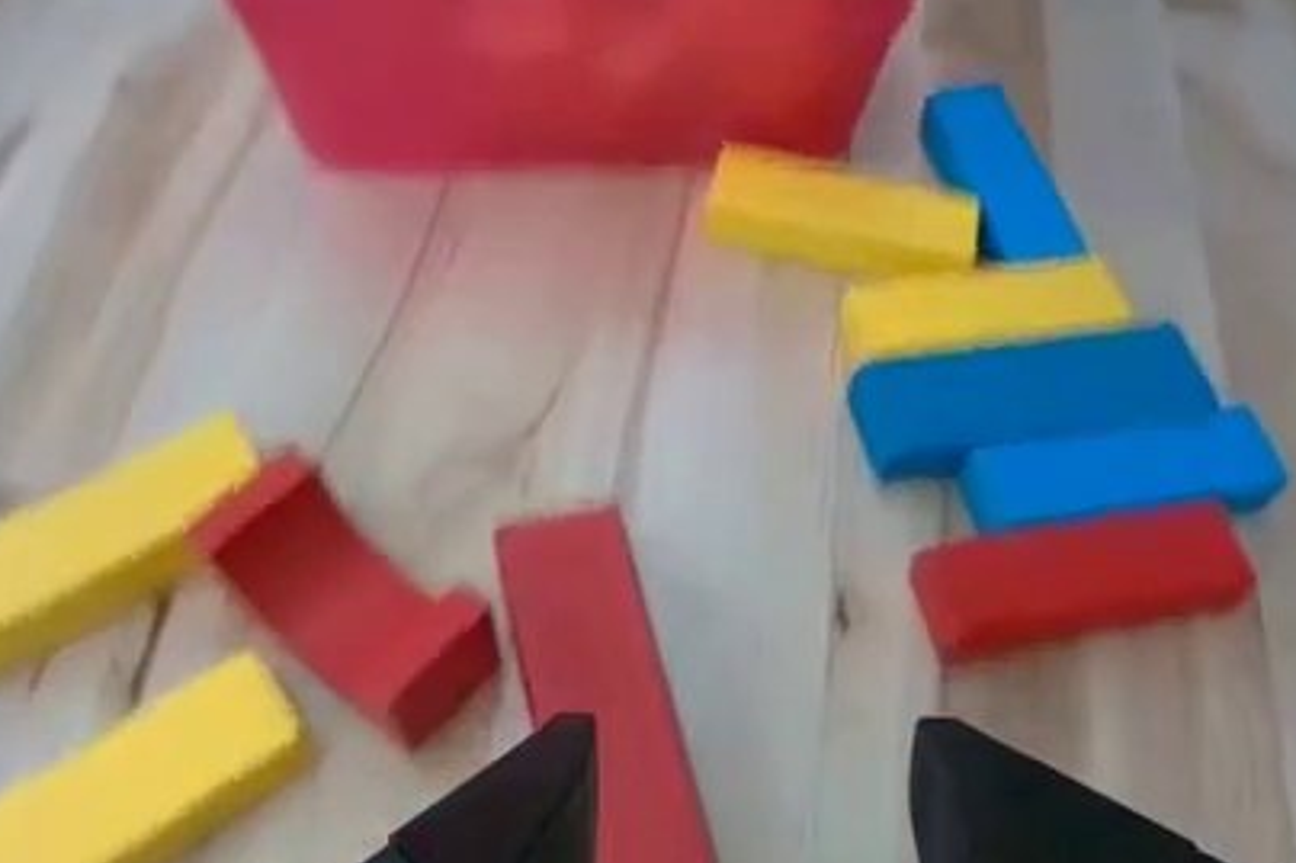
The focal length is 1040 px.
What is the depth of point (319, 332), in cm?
27.7
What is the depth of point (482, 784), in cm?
8.4
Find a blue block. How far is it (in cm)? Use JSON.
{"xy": [954, 402], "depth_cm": 25.9}
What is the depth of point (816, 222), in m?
0.287
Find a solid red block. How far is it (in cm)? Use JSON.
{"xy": [399, 646], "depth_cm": 20.3}
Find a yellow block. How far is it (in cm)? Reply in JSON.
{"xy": [101, 819], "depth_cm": 19.6}
